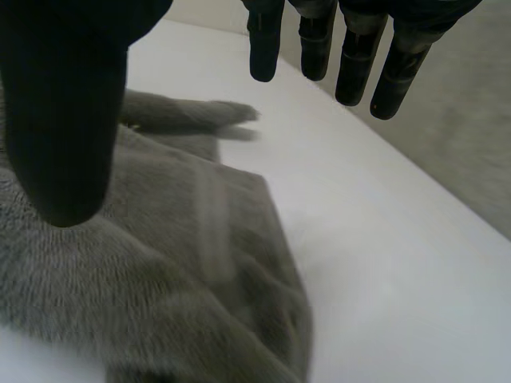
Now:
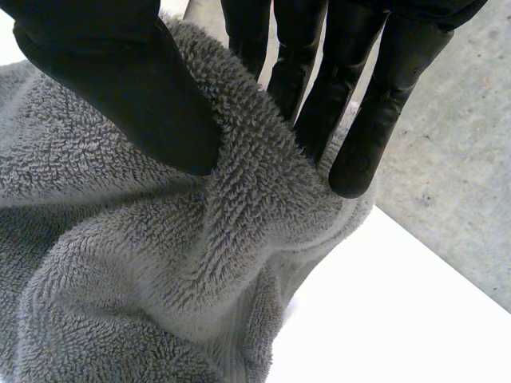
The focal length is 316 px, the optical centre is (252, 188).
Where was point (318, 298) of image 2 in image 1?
[383, 300]
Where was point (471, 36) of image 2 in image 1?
out of view
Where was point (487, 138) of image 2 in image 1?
out of view
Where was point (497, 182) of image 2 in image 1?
out of view
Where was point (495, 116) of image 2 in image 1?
out of view
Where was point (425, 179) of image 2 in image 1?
out of view
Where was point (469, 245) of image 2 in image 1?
out of view
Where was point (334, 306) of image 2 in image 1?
[401, 311]
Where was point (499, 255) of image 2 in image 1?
out of view
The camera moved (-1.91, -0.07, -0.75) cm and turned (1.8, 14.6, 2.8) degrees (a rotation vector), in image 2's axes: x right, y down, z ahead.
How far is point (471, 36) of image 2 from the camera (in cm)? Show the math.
Same point in image 1: out of view, so can't triangulate
Estimated depth ≈ 53.0 cm
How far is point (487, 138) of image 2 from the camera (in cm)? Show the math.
Same point in image 1: out of view, so can't triangulate
Estimated depth ≈ 53.9 cm
